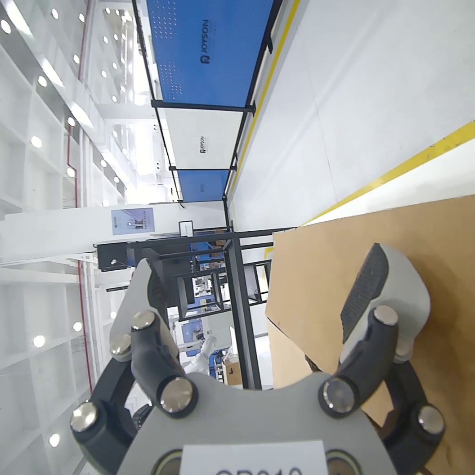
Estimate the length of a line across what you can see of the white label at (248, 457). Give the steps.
Actual span: about 3.2 cm
Endpoints: (181, 457), (325, 457)
Apparent span = 325 - 181 = 144 px
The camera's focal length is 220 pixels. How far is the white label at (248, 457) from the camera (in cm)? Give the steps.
Distance from the camera = focal length * actual span / apparent span = 220 * 3.2 / 144 = 4.9 cm
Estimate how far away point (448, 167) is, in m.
0.202
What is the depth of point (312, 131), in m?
1.608
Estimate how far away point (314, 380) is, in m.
0.063
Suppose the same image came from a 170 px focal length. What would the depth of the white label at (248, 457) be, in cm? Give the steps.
Distance from the camera = focal length * actual span / apparent span = 170 * 3.2 / 144 = 3.8 cm
